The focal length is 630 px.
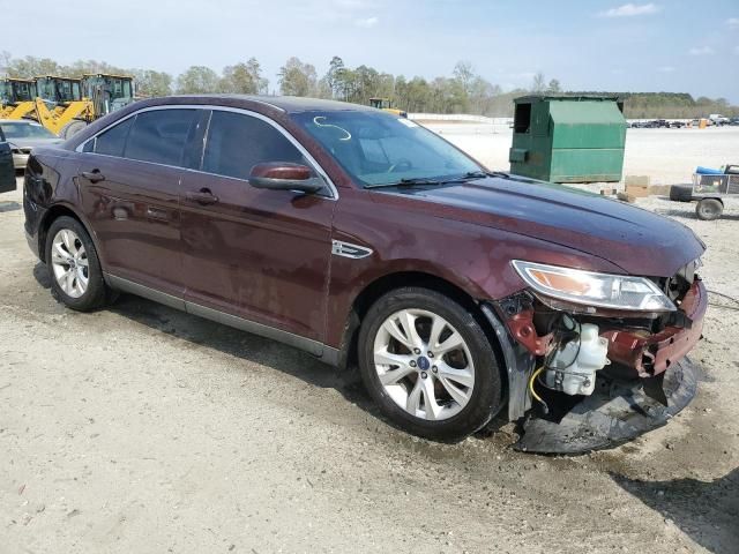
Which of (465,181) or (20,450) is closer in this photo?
(20,450)

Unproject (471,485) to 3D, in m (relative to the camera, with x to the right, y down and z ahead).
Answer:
(0.48, 0.98, 2.96)

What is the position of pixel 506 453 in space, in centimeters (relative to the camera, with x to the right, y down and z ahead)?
(70, 91, 324)

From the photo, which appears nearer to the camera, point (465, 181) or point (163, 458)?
point (163, 458)

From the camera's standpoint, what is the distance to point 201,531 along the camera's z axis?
8.52ft

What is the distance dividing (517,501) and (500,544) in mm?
323

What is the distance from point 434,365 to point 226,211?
1.63 m

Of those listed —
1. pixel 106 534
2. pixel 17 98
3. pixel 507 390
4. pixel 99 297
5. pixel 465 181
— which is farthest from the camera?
pixel 17 98

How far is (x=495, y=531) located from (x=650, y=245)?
1.53 metres

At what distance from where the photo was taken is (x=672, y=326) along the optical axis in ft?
10.0

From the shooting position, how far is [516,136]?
14.2 metres

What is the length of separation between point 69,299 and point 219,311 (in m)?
1.81

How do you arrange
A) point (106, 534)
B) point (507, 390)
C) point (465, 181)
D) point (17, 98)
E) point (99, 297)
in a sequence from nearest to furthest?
point (106, 534) → point (507, 390) → point (465, 181) → point (99, 297) → point (17, 98)

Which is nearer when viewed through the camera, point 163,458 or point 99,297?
point 163,458

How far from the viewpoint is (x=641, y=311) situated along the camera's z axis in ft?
9.45

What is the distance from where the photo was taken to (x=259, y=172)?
344 centimetres

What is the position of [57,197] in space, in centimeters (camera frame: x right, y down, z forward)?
(-249, -63, 502)

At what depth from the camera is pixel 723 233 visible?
8891 millimetres

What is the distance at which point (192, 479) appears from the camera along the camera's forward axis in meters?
2.94

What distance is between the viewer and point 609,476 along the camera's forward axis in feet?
10.0

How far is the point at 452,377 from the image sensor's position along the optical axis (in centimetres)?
314

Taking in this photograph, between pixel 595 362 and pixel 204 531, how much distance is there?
1.88m

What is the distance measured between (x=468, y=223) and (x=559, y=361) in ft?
2.61
